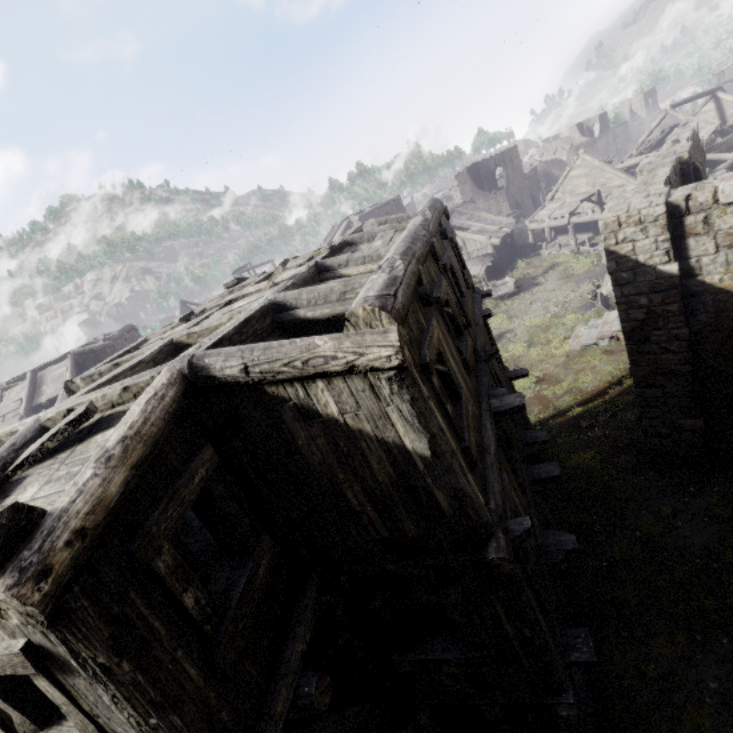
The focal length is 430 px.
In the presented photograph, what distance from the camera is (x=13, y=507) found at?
2.93 metres

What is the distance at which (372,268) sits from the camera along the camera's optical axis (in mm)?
8043

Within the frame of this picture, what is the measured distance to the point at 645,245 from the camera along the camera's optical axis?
978 centimetres

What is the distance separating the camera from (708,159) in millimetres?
29530

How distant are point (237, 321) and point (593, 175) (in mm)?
35323

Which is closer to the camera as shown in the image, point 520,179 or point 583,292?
point 583,292

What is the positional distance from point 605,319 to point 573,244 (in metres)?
15.0

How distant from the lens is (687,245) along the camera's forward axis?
957cm

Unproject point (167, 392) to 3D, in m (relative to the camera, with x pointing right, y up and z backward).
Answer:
(-2.00, -0.26, -4.24)

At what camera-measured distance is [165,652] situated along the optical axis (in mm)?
3401

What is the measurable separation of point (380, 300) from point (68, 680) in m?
3.98

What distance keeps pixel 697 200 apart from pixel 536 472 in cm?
659

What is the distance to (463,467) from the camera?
177 inches

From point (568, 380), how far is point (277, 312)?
16669 mm

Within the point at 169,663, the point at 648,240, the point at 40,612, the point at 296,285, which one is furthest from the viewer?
the point at 648,240

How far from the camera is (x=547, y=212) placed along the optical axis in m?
36.1

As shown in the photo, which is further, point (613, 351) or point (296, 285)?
point (613, 351)

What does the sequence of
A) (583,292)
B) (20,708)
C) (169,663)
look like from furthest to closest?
(583,292) → (20,708) → (169,663)

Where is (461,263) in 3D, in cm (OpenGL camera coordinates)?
(257, 279, -1164)

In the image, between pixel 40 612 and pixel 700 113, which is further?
pixel 700 113

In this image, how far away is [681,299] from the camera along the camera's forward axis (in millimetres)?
9983

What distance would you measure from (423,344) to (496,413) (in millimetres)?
2713

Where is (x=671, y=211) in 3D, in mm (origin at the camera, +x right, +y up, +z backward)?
(6591, 3361, -9418)
